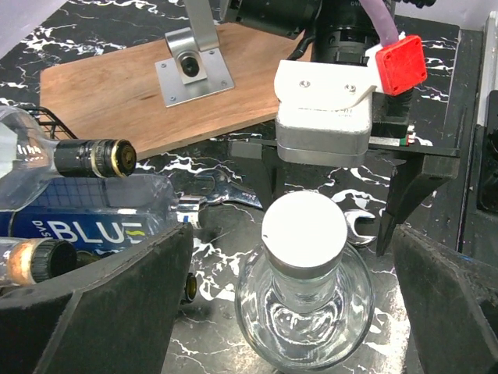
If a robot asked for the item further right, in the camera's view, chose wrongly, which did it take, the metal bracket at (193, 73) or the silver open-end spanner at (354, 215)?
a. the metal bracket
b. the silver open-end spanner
a.

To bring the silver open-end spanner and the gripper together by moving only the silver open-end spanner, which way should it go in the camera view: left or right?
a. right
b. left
b.

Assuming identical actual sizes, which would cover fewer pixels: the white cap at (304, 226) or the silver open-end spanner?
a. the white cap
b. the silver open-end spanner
b.

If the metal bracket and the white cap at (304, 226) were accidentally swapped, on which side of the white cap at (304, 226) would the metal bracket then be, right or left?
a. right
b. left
a.

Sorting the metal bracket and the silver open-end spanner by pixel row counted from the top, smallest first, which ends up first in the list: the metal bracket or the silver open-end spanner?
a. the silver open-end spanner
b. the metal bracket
b.

